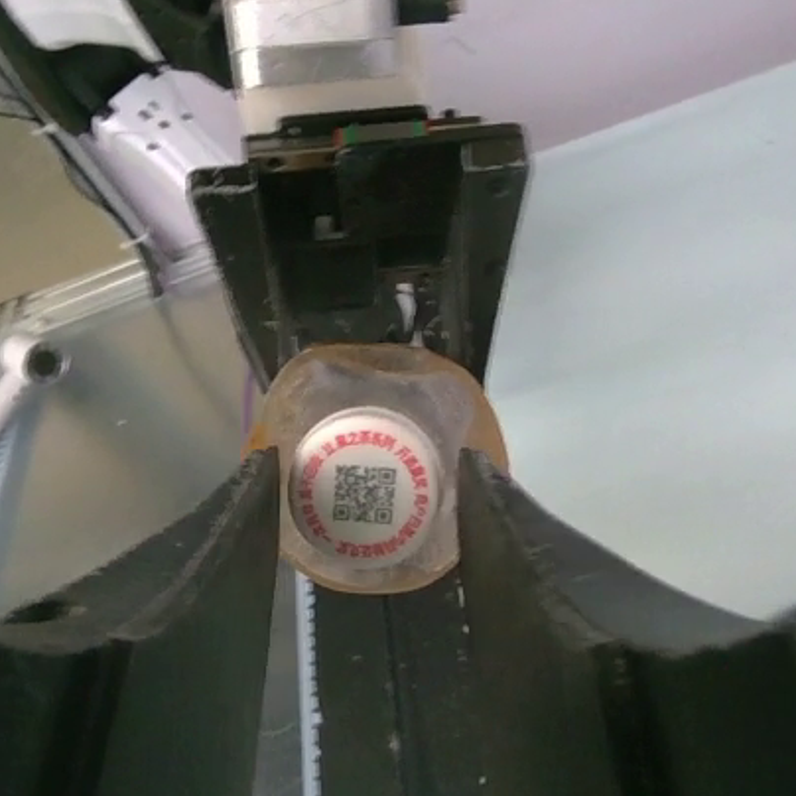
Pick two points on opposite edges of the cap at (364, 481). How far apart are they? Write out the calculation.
Real size ≈ 3.0 cm
Opposite edges: (364, 408), (364, 568)
Size in pixels = 568 − 408 = 160 px
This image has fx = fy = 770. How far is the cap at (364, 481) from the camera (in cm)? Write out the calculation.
Distance from the camera = focal length × real size ÷ size in pixels = 770 × 3.0 ÷ 160 = 14.4 cm
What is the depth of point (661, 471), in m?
0.555
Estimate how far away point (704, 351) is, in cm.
60.1
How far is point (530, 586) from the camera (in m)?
0.083
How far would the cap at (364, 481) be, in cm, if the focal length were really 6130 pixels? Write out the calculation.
Distance from the camera = focal length × real size ÷ size in pixels = 6130 × 3.0 ÷ 160 = 114.9 cm
